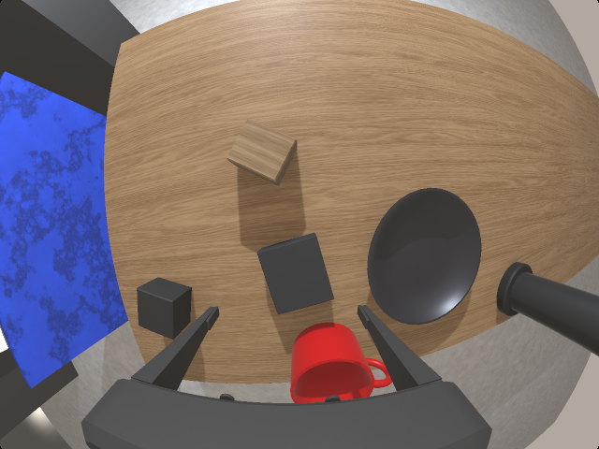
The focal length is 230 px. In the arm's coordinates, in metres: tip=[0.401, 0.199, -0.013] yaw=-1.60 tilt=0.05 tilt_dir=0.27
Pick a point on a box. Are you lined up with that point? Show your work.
Box: pixel (296, 273)
Going straight down, the gripper lands at: (290, 281)
Error right in the picture ≈ 0.005 m
Error up in the picture ≈ 0.009 m
Picture right, in the arm's axes = (cos(yaw), sin(yaw)) = (cos(-1.60), sin(-1.60)) = (-0.029, -1.000)
Picture up, in the arm's axes = (-sin(yaw), cos(yaw)) = (1.000, -0.029)
Move = error right × picture right + error up × picture up = 0.005 × (-0.029, -1.000) + 0.009 × (1.000, -0.029) = (0.009, -0.005) m
New position = tip + move = (0.401, 0.199) + (0.009, -0.005) = (0.410, 0.194) m
Distance to move = √(0.009² + (-0.005)²) = 0.010 m
Lined up (within 0.02 m)? 0.010 < 0.02, so yes
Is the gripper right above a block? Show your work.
Block: pixel (263, 152)
Going straight down, the gripper lands at: (290, 281)
Error right in the picture ≈ -0.024 m
Error up in the picture ≈ 0.126 m
Picture right, in the arm's axes = (cos(yaw), sin(yaw)) = (cos(-1.60), sin(-1.60)) = (-0.029, -1.000)
Picture up, in the arm's axes = (-sin(yaw), cos(yaw)) = (1.000, -0.029)
Move = error right × picture right + error up × picture up = -0.024 × (-0.029, -1.000) + 0.126 × (1.000, -0.029) = (0.127, 0.020) m
New position = tip + move = (0.401, 0.199) + (0.127, 0.020) = (0.528, 0.219) m
Distance to move = √(0.127² + 0.020²) = 0.129 m
Lined up (within 0.02 m)? 0.129 ≥ 0.02, so no
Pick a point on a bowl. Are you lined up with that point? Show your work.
Bowl: pixel (424, 256)
Going straight down, the gripper lands at: (290, 281)
Error right in the picture ≈ 0.161 m
Error up in the picture ≈ 0.014 m
Picture right, in the arm's axes = (cos(yaw), sin(yaw)) = (cos(-1.60), sin(-1.60)) = (-0.029, -1.000)
Picture up, in the arm's axes = (-sin(yaw), cos(yaw)) = (1.000, -0.029)
Move = error right × picture right + error up × picture up = 0.161 × (-0.029, -1.000) + 0.014 × (1.000, -0.029) = (0.009, -0.161) m
New position = tip + move = (0.401, 0.199) + (0.009, -0.161) = (0.410, 0.038) m
Distance to move = √(0.009² + (-0.161)²) = 0.161 m
Lined up (within 0.02 m)? 0.161 ≥ 0.02, so no
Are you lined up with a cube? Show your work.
Cube: pixel (164, 307)
Going straight down, the gripper lands at: (290, 281)
Error right in the picture ≈ -0.136 m
Error up in the picture ≈ -0.028 m
Picture right, in the arm's axes = (cos(yaw), sin(yaw)) = (cos(-1.60), sin(-1.60)) = (-0.029, -1.000)
Picture up, in the arm's axes = (-sin(yaw), cos(yaw)) = (1.000, -0.029)
Move = error right × picture right + error up × picture up = -0.136 × (-0.029, -1.000) + (-0.028) × (1.000, -0.029) = (-0.024, 0.137) m
New position = tip + move = (0.401, 0.199) + (-0.024, 0.137) = (0.377, 0.336) m
Distance to move = √((-0.024)² + 0.137²) = 0.139 m
Lined up (within 0.02 m)? 0.139 ≥ 0.02, so no
